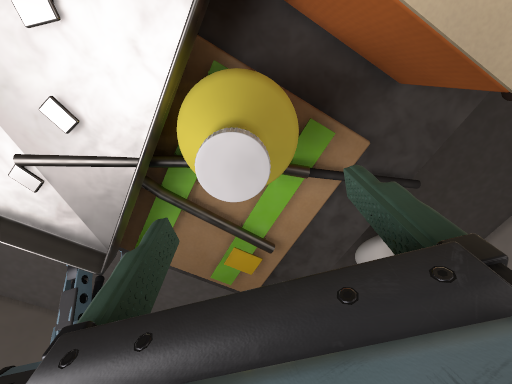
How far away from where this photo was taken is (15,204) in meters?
0.51

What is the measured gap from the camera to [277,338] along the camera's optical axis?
0.05 metres

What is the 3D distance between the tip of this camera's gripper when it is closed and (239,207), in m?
0.40

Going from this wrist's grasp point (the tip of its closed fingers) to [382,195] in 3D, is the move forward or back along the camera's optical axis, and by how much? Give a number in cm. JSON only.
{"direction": "back", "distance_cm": 4.6}

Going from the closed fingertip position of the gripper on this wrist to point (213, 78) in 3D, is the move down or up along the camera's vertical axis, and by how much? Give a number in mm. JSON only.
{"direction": "up", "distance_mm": 138}

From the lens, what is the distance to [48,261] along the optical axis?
153.3 cm

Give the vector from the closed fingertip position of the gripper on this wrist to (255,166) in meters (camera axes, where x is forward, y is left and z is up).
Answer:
(0.059, 0.001, 0.031)

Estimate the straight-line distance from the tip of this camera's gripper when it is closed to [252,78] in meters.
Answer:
0.18

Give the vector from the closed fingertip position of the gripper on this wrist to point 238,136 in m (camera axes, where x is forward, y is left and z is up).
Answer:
(0.047, 0.015, 0.055)

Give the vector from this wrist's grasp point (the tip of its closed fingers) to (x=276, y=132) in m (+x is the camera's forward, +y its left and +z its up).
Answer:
(0.119, -0.023, 0.076)

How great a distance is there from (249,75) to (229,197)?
14.7cm

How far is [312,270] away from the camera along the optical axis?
0.66 m

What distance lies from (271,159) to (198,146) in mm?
83

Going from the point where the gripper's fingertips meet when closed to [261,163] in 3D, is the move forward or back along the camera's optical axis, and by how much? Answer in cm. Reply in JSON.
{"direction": "forward", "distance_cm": 5.8}

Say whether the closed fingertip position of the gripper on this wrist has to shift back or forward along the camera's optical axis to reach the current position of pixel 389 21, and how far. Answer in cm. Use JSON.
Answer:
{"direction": "forward", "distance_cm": 11.2}

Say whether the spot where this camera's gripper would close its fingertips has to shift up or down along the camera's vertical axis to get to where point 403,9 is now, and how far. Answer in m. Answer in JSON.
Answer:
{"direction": "up", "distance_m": 0.181}

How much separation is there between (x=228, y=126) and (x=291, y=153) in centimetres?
10.7

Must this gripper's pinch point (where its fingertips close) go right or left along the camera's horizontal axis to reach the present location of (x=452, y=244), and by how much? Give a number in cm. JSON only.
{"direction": "right", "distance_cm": 4.7}

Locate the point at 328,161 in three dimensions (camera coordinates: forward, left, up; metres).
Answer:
(0.508, -0.151, 0.064)

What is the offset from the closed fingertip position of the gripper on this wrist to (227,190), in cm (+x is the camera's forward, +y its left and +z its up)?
(6.9, 2.6, 1.1)
